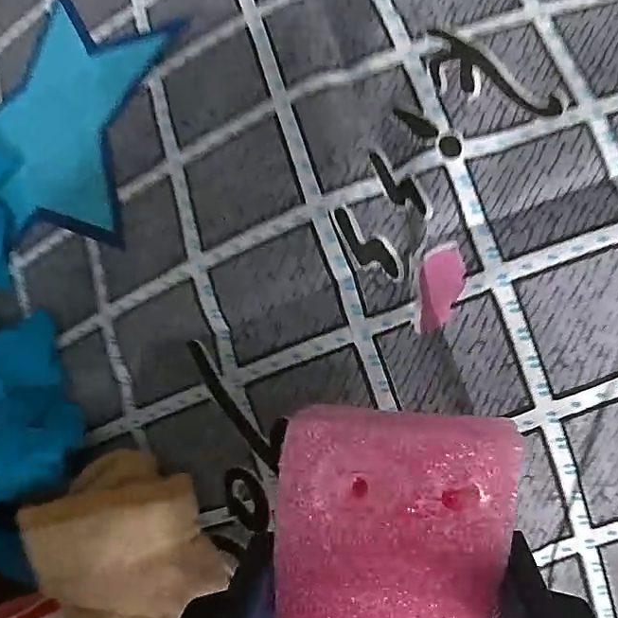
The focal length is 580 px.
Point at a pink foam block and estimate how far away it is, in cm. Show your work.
Pixel: (394, 507)
Edges: (275, 564), (500, 581)
Size in pixels = sqrt((500 - 275)**2 + (581 - 564)**2) = 226 px
Actual size ~ 4.2 cm
Depth = focal length * actual size / size in pixels = 580 * 4.2 / 226 = 10.8 cm
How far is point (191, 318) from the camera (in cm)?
16.0
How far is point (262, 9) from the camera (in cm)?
15.0
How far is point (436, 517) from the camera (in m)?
0.101
